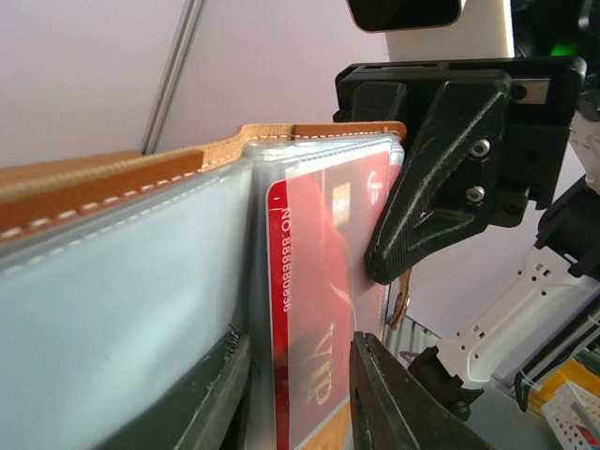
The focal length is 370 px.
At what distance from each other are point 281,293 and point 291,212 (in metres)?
0.019

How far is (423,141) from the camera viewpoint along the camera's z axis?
5.00 inches

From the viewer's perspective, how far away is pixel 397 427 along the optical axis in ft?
0.185

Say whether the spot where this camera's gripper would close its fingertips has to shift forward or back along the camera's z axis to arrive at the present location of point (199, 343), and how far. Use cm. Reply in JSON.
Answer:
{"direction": "back", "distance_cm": 2.0}

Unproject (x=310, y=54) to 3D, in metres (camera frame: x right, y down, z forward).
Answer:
(0.028, -0.338, 0.737)

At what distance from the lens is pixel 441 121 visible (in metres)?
0.129

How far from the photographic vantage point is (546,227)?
0.424 m

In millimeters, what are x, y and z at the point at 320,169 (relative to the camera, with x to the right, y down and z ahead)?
(5, -12, 85)

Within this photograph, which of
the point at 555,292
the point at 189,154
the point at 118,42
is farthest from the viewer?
the point at 118,42

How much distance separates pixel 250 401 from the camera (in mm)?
92

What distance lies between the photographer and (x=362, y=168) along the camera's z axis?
0.101m

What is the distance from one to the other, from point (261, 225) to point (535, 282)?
45.1 cm

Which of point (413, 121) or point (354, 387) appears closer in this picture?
point (354, 387)

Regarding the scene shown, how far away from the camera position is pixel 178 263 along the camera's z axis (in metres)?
0.066

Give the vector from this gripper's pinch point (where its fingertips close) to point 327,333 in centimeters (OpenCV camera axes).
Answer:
(0.8, -0.3, 0.7)

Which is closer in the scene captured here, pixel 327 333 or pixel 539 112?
pixel 327 333

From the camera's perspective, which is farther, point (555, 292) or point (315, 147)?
point (555, 292)

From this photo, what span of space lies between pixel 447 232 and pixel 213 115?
2.582 feet

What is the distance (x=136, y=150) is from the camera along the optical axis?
904mm

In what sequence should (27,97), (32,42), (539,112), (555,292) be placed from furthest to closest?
1. (27,97)
2. (32,42)
3. (555,292)
4. (539,112)

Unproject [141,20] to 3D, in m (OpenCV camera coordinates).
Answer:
(-0.300, -0.388, 0.698)

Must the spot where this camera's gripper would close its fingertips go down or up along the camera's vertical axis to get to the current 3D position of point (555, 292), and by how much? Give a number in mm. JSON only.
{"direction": "down", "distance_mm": 44}

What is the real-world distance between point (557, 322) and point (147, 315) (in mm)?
874

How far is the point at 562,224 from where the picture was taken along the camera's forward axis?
409 mm

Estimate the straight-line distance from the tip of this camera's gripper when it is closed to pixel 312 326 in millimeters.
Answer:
7

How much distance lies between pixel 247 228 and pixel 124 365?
0.035 m

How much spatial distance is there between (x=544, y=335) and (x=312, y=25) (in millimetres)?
775
